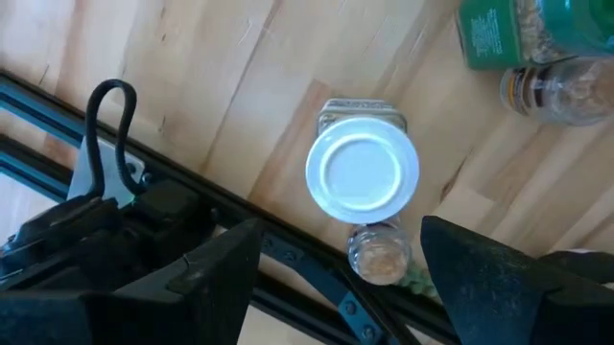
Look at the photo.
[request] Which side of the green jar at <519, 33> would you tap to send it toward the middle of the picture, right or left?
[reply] Right
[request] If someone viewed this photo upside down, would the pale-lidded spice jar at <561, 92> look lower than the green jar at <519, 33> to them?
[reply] No
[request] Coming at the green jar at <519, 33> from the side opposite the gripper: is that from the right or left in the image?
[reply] Right
